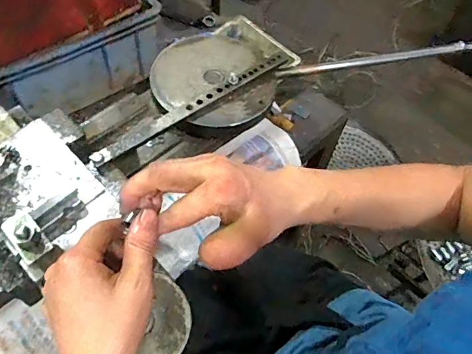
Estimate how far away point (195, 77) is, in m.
0.652
